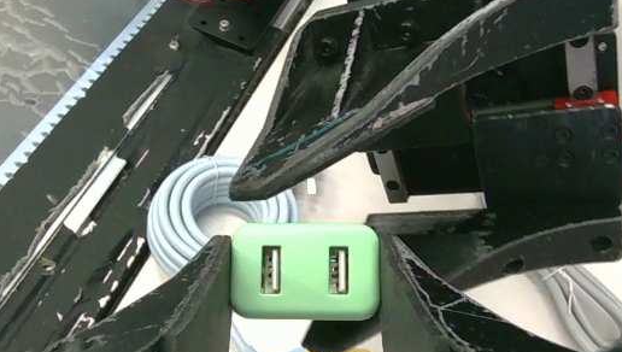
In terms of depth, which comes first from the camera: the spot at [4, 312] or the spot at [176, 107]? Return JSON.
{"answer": "spot at [4, 312]"}

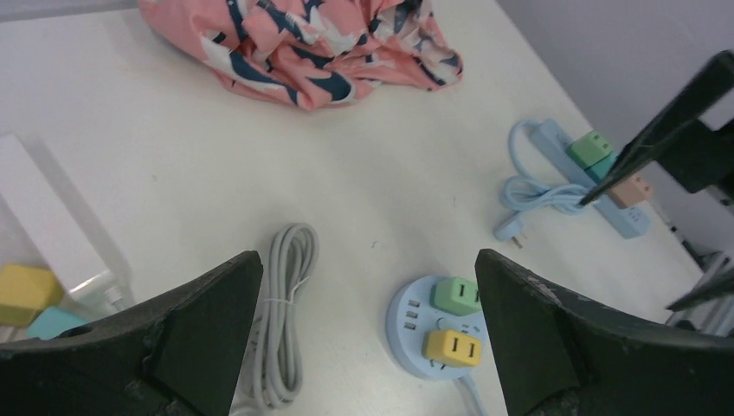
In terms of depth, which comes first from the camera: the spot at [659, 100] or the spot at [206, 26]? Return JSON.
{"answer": "spot at [206, 26]"}

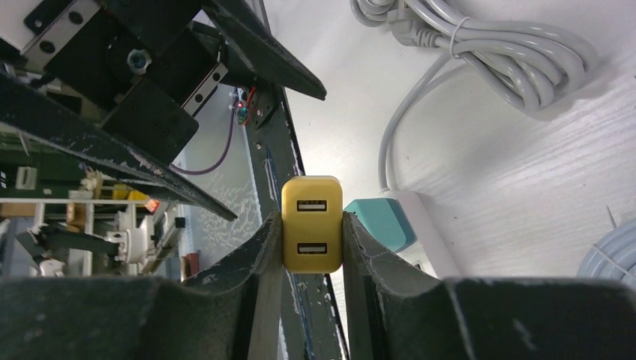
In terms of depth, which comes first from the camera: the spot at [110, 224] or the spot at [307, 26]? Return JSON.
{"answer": "spot at [307, 26]"}

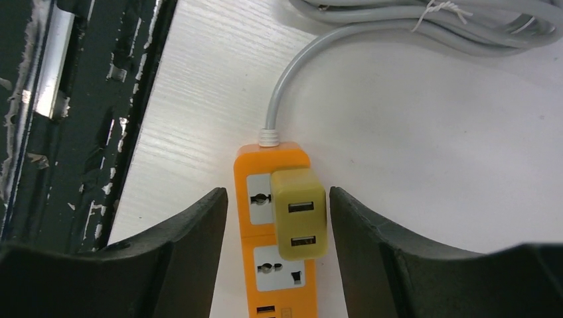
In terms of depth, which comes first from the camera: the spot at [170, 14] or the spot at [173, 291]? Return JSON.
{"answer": "spot at [173, 291]"}

